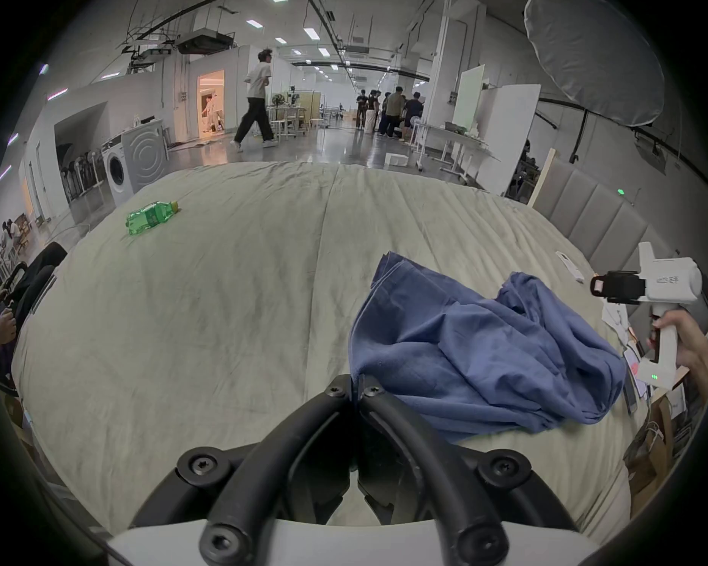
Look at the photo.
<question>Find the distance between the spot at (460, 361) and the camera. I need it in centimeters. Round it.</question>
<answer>I'd say 19 cm.</answer>
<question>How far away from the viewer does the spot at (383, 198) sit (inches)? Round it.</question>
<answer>I'd say 23 in.</answer>
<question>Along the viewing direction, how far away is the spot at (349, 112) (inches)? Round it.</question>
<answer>About 215 in.</answer>
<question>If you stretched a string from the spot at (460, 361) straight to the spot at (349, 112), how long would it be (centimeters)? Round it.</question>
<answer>roughly 761 cm</answer>
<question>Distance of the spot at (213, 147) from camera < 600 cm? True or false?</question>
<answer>True</answer>
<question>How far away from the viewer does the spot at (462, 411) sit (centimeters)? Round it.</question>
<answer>Its depth is about 15 cm.</answer>
